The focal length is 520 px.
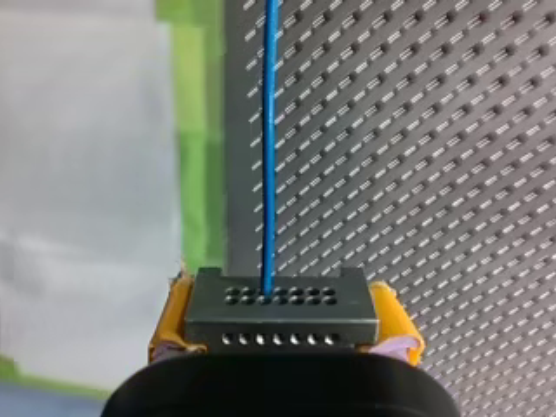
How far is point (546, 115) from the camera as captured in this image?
14.18 inches

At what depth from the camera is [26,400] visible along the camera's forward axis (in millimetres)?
701

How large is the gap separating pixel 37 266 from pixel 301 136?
35.3 cm

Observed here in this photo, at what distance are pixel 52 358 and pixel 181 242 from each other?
0.284 metres

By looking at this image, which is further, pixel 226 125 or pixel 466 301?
pixel 466 301

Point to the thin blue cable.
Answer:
[268, 131]

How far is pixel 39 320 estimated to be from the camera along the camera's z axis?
0.615 metres

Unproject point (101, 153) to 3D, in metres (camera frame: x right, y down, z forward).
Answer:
(-0.156, -0.048, 0.465)

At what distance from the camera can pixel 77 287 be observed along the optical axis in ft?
1.860

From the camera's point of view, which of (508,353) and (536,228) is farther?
(508,353)

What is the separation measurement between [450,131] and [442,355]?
0.736ft

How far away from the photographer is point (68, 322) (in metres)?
0.598

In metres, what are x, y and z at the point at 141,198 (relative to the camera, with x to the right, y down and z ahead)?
(-0.125, -0.009, 0.477)

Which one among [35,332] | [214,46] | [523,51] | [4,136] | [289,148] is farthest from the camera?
[35,332]

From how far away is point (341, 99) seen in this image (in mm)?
385

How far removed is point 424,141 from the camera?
1.274ft

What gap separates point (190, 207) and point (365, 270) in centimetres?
16.5

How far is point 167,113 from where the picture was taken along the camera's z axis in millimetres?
423
